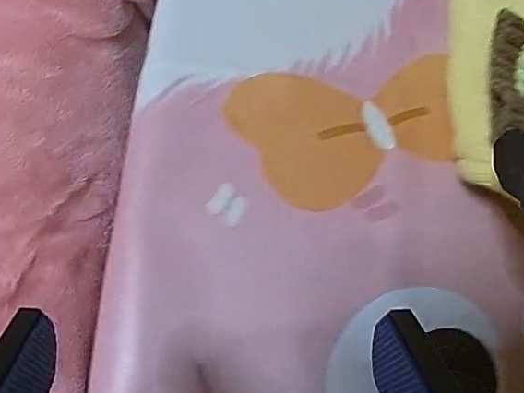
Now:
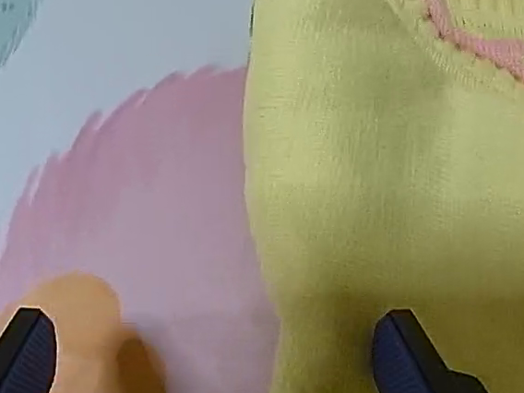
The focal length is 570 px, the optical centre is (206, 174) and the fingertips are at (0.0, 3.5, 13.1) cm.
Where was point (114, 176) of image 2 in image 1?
[449, 3]
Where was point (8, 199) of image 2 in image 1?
[384, 7]
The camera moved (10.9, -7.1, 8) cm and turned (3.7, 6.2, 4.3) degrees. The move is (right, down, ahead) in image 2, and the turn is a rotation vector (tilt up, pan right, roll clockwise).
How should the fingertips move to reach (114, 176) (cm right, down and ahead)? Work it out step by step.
In image 1: (449, 3)
Lens distortion: too large to triangulate
Estimated depth: about 17.4 cm
Right of the camera = (x - centre x) * depth / focal length = (114 - 206) * 17.4 / 570 = -2.8 cm
Down from the camera = (y - centre y) * depth / focal length = (176 - 174) * 17.4 / 570 = 0.1 cm
Offset = (right, down, depth) - fingertips = (-2.8, 0.1, 17.4) - (0.0, 3.5, 13.1) = (-2.8, -3.4, 4.3) cm
If I closed now, would that point be between the fingertips? no
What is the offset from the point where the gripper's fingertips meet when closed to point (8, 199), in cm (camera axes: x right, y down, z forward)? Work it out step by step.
In image 1: (384, 7)
Lens distortion: too large to triangulate
Estimated depth: about 16.8 cm
Right of the camera: about -6.1 cm
Down from the camera: about 0.8 cm
Offset = (right, down, depth) - fingertips = (-6.1, 0.8, 16.8) - (0.0, 3.5, 13.1) = (-6.1, -2.7, 3.7) cm
If I closed now, would that point be between the fingertips? no
